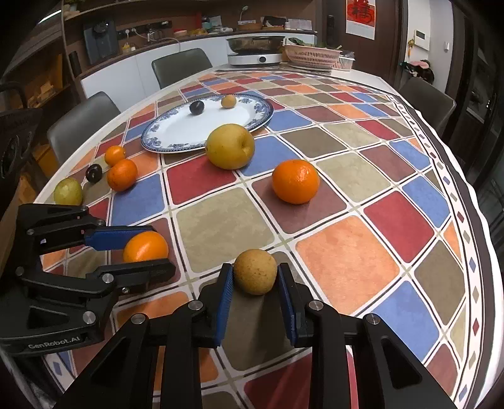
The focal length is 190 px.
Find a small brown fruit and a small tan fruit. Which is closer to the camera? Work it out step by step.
Small brown fruit: pixel (255, 276), depth ≈ 10.7 cm
Small tan fruit: pixel (228, 101), depth ≈ 29.3 cm
Comparison: 10.7 < 29.3
Closer: small brown fruit
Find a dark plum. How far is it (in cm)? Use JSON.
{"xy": [197, 108], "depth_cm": 29.5}
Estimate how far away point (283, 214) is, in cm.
16.2
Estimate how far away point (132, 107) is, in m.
0.447
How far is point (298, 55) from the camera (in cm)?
52.8
